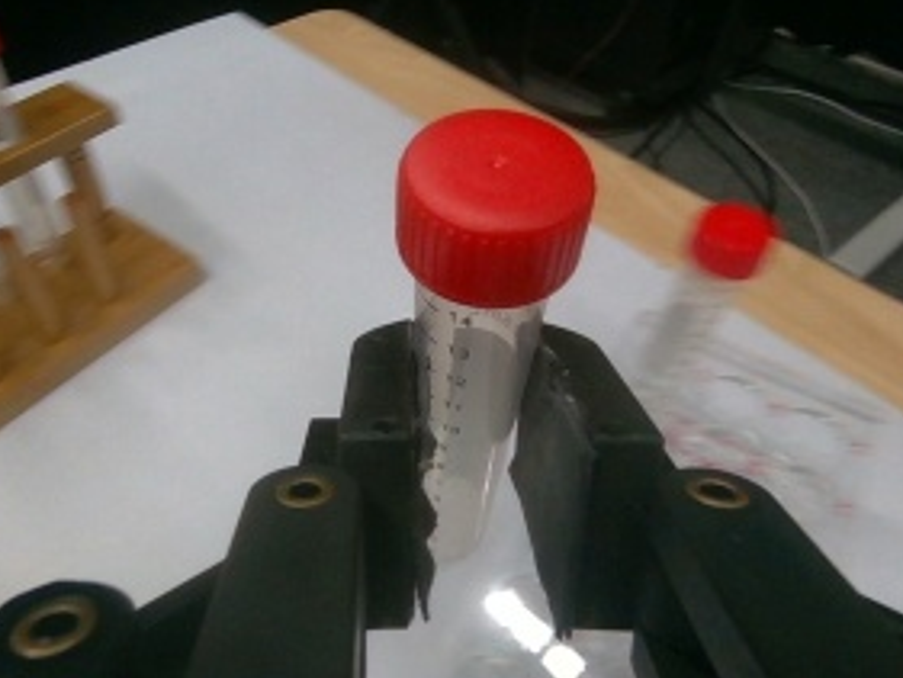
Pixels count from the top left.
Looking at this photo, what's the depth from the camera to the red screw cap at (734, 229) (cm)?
About 18.1 cm
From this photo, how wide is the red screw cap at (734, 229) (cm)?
About 1.8 cm
